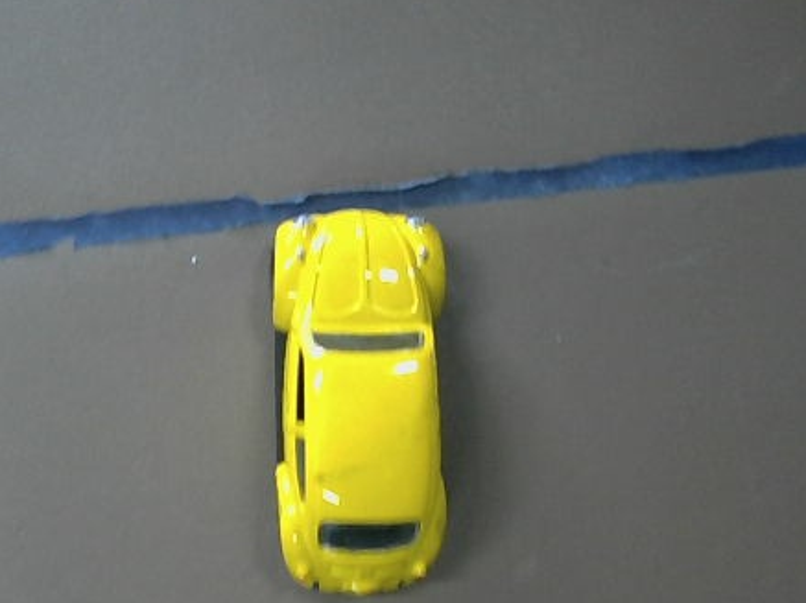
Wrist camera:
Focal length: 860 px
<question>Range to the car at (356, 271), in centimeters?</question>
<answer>22.8 cm</answer>
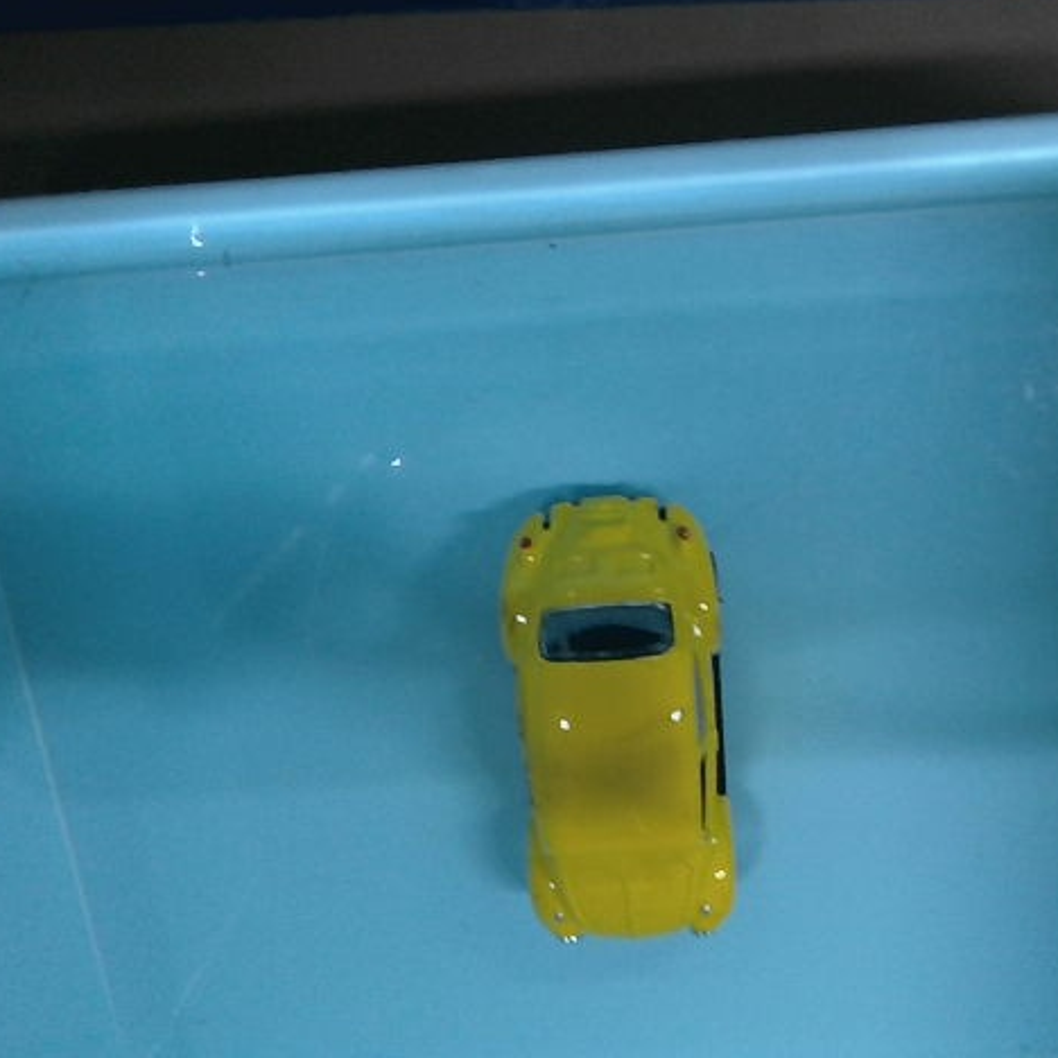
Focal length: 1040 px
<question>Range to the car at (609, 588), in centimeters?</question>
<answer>22.5 cm</answer>
